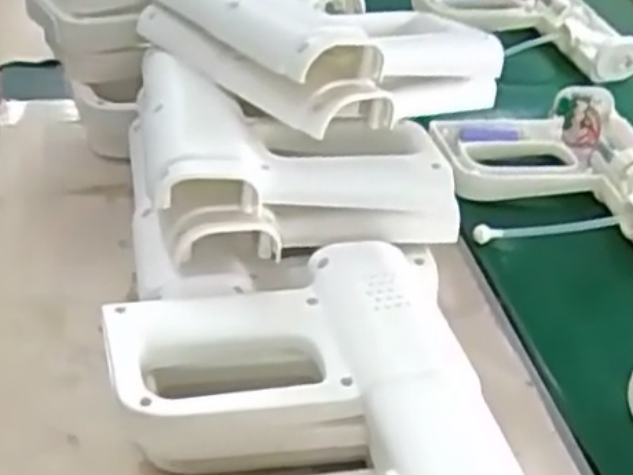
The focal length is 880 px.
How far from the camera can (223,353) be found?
480 millimetres

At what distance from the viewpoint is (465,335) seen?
578 mm

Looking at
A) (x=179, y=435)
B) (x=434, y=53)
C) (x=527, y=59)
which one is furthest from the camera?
(x=527, y=59)

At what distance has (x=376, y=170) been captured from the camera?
0.534 m

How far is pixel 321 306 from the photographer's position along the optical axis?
19.21 inches

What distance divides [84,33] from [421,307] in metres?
0.349

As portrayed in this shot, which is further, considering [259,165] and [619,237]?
[619,237]

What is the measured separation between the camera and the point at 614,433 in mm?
550

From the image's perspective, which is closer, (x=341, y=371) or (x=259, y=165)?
(x=341, y=371)

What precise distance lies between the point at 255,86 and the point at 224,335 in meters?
0.164

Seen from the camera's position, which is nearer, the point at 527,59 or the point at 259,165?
the point at 259,165

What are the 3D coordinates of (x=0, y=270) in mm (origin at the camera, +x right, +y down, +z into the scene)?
(-219, 23, 615)

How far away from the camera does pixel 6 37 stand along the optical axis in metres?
1.246

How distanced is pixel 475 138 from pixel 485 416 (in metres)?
0.367

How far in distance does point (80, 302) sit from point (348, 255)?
7.48 inches

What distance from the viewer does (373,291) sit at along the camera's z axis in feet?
1.577

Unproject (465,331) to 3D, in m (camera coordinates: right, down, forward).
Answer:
(0.099, 0.062, 0.581)

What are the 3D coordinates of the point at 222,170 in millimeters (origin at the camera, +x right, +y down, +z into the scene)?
(-53, -38, 499)

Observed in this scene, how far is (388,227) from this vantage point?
21.44 inches

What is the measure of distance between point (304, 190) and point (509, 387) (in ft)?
0.575

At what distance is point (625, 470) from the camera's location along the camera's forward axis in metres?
0.535

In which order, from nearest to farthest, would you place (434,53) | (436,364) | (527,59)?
(436,364) < (434,53) < (527,59)

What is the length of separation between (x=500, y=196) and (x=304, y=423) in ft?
1.091
